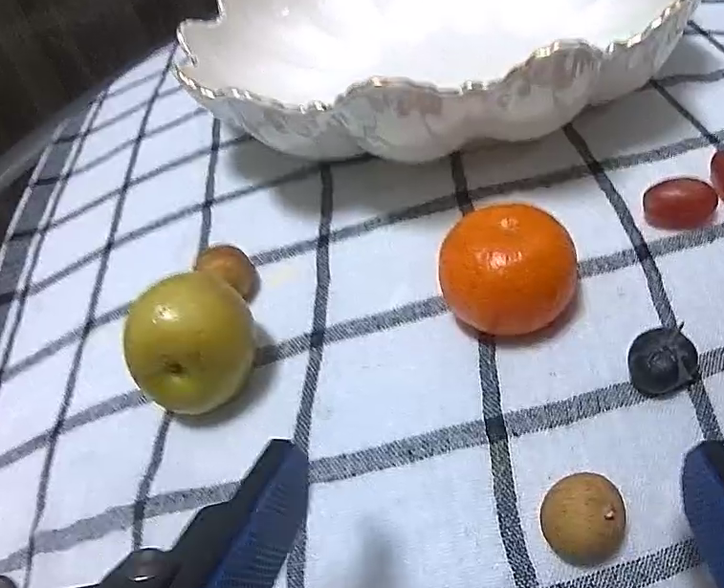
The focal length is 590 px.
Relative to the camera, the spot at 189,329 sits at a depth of 18.4 centimeters.
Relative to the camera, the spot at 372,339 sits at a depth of 20.8 centimeters.
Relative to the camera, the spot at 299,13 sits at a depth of 36.3 centimeters.
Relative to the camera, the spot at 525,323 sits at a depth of 17.7 centimeters.
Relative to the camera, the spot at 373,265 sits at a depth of 23.4 centimeters.
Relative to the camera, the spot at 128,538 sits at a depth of 18.1 centimeters.
